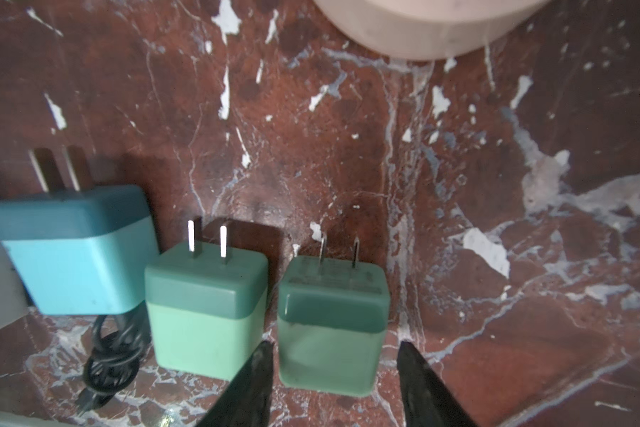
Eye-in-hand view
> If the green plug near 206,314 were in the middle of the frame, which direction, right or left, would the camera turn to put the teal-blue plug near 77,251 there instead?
left
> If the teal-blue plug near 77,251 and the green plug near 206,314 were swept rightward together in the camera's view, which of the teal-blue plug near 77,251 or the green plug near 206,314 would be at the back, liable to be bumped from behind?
the teal-blue plug
